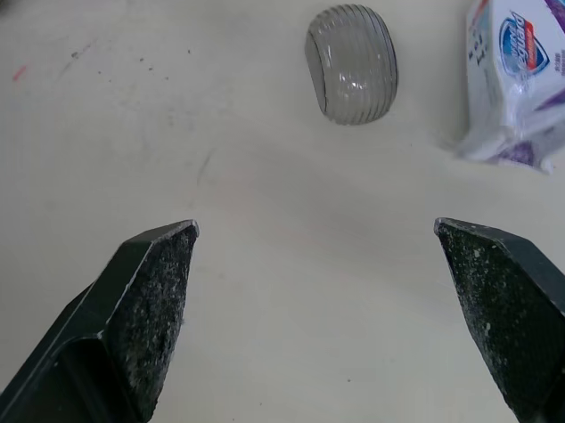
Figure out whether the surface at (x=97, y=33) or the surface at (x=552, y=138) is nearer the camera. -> surface at (x=552, y=138)
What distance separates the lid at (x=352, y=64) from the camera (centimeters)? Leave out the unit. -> 17.6
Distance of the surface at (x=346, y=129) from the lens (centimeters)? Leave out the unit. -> 19.0
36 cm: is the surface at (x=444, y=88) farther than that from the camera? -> no
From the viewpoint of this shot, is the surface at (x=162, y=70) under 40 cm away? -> yes
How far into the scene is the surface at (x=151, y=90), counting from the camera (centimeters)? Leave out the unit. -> 19.6
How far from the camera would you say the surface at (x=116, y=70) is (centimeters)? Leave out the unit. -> 20.0
